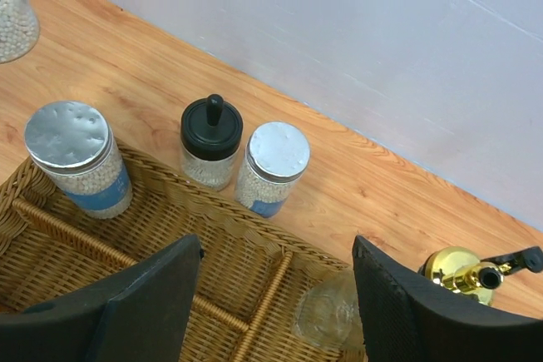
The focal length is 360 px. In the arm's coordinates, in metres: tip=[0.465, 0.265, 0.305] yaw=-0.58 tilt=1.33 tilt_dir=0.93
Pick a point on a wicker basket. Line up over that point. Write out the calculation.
Wicker basket: at (29, 250)
Where the gripper would land: (224, 316)
Gap right in the image ≈ -0.201 m
Gap up in the image ≈ 0.063 m
Image right, in the arm's axes = (cos(yaw), sin(yaw)) = (cos(-0.58), sin(-0.58)) = (0.836, -0.548)
Image up, in the arm's axes = (-sin(yaw), cos(yaw)) = (0.548, 0.836)
Move = gap right * image right + gap up * image up = -0.201 * (0.836, -0.548) + 0.063 * (0.548, 0.836) = (-0.134, 0.163) m
Goal = tip + move = (0.465, 0.265) + (-0.134, 0.163) = (0.331, 0.428) m
Distance to move = sqrt((-0.134)^2 + 0.163^2) = 0.211 m
Lined up to begin with (within 0.02 m)? 0.211 >= 0.02, so no
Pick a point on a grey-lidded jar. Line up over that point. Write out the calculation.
Grey-lidded jar: at (71, 145)
Where the gripper would land: (224, 316)
Gap right in the image ≈ -0.131 m
Gap up in the image ≈ 0.102 m
Image right, in the arm's axes = (cos(yaw), sin(yaw)) = (cos(-0.58), sin(-0.58)) = (0.836, -0.548)
Image up, in the arm's axes = (-sin(yaw), cos(yaw)) = (0.548, 0.836)
Move = gap right * image right + gap up * image up = -0.131 * (0.836, -0.548) + 0.102 * (0.548, 0.836) = (-0.054, 0.157) m
Goal = tip + move = (0.465, 0.265) + (-0.054, 0.157) = (0.411, 0.422) m
Distance to move = sqrt((-0.054)^2 + 0.157^2) = 0.166 m
Lined up to begin with (within 0.02 m)? 0.166 >= 0.02, so no
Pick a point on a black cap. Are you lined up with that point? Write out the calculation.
Black cap: at (210, 121)
Where the gripper would land: (224, 316)
Gap right in the image ≈ -0.033 m
Gap up in the image ≈ 0.171 m
Image right, in the arm's axes = (cos(yaw), sin(yaw)) = (cos(-0.58), sin(-0.58)) = (0.836, -0.548)
Image up, in the arm's axes = (-sin(yaw), cos(yaw)) = (0.548, 0.836)
Move = gap right * image right + gap up * image up = -0.033 * (0.836, -0.548) + 0.171 * (0.548, 0.836) = (0.066, 0.161) m
Goal = tip + move = (0.465, 0.265) + (0.066, 0.161) = (0.531, 0.426) m
Distance to move = sqrt(0.066^2 + 0.161^2) = 0.174 m
Lined up (within 0.02 m)? 0.174 >= 0.02, so no
